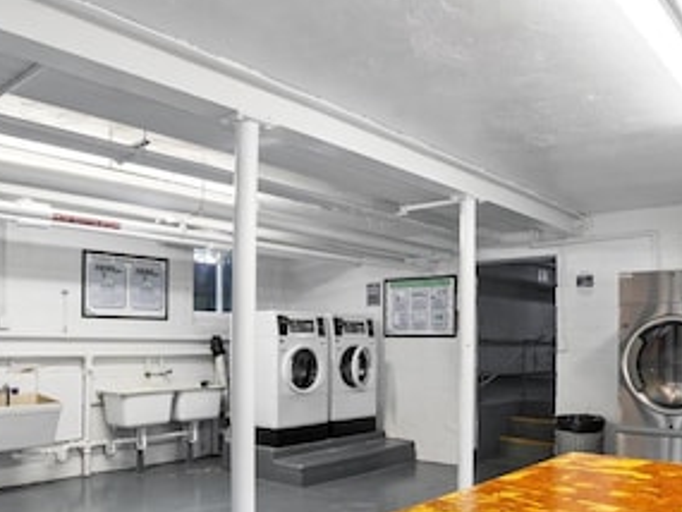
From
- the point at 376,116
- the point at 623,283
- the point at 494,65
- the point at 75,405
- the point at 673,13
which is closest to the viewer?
the point at 673,13

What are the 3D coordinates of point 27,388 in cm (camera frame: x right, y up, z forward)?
(-292, -129, 592)

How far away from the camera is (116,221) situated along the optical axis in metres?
5.44

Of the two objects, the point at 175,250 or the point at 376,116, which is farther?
the point at 175,250

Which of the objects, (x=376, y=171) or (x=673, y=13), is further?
(x=376, y=171)

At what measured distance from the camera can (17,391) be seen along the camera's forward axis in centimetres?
585

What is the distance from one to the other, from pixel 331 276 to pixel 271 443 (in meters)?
2.69

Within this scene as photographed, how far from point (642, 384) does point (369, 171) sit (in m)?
2.80

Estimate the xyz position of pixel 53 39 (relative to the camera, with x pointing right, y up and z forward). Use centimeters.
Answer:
(-105, 78, 252)

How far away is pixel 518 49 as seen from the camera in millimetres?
2828

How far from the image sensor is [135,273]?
272 inches

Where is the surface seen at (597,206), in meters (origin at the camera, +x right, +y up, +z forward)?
(2.48, 0.44, 5.89)

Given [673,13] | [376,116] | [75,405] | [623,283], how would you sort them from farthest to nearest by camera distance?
[75,405] > [623,283] > [376,116] > [673,13]

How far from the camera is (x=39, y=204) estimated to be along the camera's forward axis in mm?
4966

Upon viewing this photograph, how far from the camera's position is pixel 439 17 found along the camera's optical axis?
260 cm

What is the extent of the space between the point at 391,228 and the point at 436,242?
61 cm

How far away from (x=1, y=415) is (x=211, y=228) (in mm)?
2321

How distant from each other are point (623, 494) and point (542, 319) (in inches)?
297

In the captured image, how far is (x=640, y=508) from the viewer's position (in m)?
1.86

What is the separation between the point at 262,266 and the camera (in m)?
8.47

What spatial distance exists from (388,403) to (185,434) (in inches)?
93.7

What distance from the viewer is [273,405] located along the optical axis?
20.4 ft

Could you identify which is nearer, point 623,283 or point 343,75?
point 343,75
